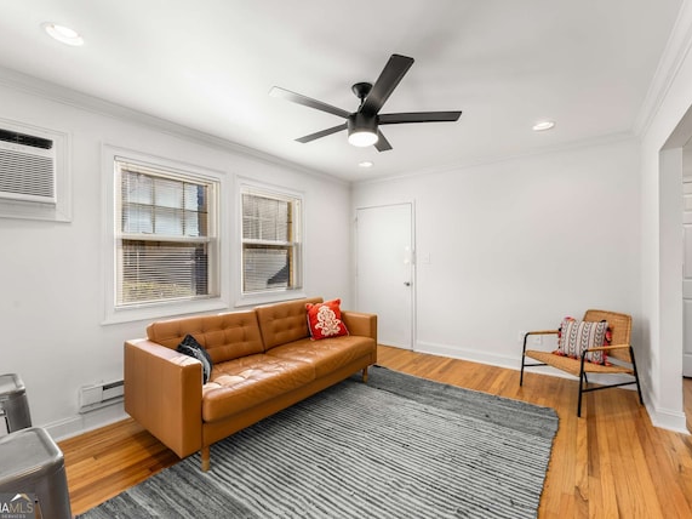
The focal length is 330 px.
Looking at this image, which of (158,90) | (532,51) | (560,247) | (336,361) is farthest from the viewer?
(560,247)

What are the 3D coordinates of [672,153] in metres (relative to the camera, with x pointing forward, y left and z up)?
(2.45, -2.44, 0.80)

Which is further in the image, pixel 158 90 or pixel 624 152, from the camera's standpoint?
pixel 624 152

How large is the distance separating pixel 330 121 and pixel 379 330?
3.15m

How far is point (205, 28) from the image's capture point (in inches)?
69.1

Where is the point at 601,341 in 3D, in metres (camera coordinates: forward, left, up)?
(2.95, -2.31, -0.74)

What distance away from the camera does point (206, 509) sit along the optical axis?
1691mm

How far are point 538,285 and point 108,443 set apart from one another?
421 centimetres

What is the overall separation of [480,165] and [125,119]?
3737 millimetres

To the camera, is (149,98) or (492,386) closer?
(149,98)

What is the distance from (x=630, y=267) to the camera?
3208 millimetres

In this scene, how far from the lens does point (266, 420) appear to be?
2.63 metres

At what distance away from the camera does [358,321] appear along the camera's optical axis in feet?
11.6

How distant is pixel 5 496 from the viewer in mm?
845

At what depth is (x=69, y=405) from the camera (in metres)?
2.40

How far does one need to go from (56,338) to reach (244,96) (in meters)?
2.25

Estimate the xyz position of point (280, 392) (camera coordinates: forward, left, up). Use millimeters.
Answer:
(2384, 481, -973)

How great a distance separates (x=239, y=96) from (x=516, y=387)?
365cm

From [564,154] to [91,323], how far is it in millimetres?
4729

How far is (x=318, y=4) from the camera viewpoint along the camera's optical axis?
62.6 inches

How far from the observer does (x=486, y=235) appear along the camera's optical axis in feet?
13.1

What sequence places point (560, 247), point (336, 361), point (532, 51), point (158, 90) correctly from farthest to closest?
1. point (560, 247)
2. point (336, 361)
3. point (158, 90)
4. point (532, 51)

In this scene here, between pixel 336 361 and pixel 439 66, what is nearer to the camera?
pixel 439 66
